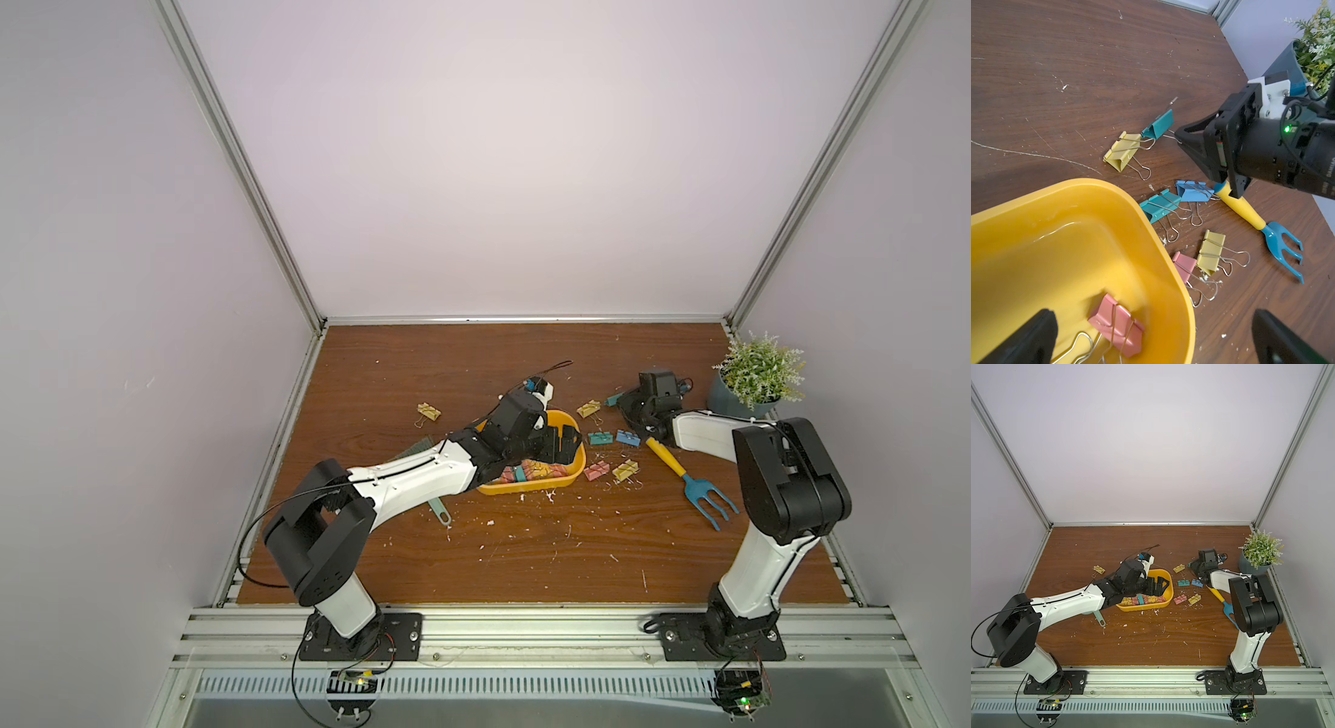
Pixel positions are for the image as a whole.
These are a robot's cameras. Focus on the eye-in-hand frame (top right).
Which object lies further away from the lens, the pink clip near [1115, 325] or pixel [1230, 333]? pixel [1230, 333]
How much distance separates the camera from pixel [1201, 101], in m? 0.393
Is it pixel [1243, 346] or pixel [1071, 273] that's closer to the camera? pixel [1071, 273]
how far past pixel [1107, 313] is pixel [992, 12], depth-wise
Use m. 0.075
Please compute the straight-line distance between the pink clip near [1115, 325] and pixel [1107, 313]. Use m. 0.011
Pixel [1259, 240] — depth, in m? 0.328
